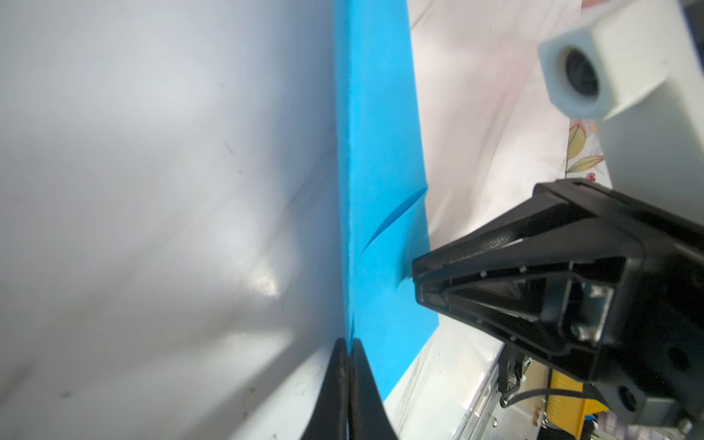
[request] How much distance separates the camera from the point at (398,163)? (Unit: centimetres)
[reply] 11.8 centimetres or so.
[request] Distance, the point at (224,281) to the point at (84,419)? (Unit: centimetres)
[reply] I'd say 3.8 centimetres.
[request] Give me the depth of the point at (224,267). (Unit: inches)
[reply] Its depth is about 2.8 inches.
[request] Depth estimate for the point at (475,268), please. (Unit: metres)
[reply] The point at (475,268) sits about 0.112 metres away.
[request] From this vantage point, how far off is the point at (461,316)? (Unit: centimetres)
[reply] About 12.3 centimetres.
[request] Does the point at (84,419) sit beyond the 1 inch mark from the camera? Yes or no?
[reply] yes
